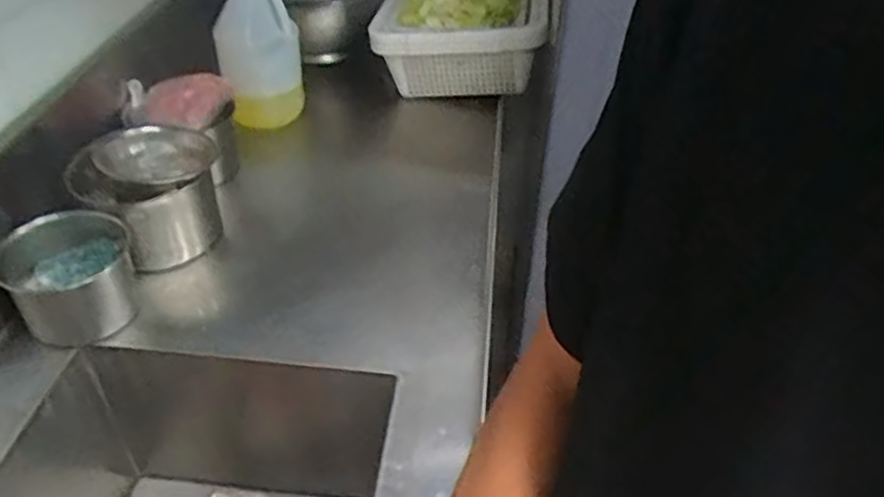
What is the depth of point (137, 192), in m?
0.929
